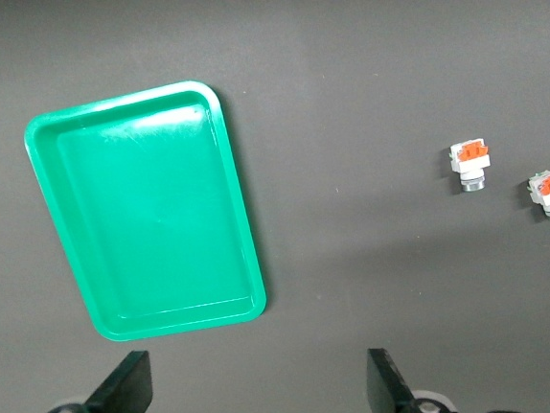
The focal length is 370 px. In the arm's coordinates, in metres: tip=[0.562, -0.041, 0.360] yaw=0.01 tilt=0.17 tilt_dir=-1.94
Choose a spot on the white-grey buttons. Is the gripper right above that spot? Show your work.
White-grey buttons: at (469, 162)
Spot straight below the gripper: (292, 215)
Error right in the picture ≈ 0.223 m
Error up in the picture ≈ 0.072 m
Picture right, in the arm's axes = (cos(yaw), sin(yaw)) = (cos(0.01), sin(0.01)) = (1.000, 0.010)
Picture up, in the arm's axes = (-sin(yaw), cos(yaw)) = (-0.010, 1.000)
Move = error right × picture right + error up × picture up = 0.223 × (1.000, 0.010) + 0.072 × (-0.010, 1.000) = (0.222, 0.074) m
Target = tip + move = (0.562, -0.041) + (0.222, 0.074) = (0.784, 0.033) m
Distance to move = √(0.222² + 0.074²) = 0.234 m
Lined up (within 0.02 m)? 0.234 ≥ 0.02, so no
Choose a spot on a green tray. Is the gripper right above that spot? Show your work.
Green tray: at (142, 206)
Spot straight below the gripper: (292, 215)
Error right in the picture ≈ -0.211 m
Error up in the picture ≈ 0.016 m
Picture right, in the arm's axes = (cos(yaw), sin(yaw)) = (cos(0.01), sin(0.01)) = (1.000, 0.010)
Picture up, in the arm's axes = (-sin(yaw), cos(yaw)) = (-0.010, 1.000)
Move = error right × picture right + error up × picture up = -0.211 × (1.000, 0.010) + 0.016 × (-0.010, 1.000) = (-0.211, 0.014) m
Target = tip + move = (0.562, -0.041) + (-0.211, 0.014) = (0.351, -0.027) m
Distance to move = √((-0.211)² + 0.014²) = 0.211 m
Lined up (within 0.02 m)? 0.211 ≥ 0.02, so no
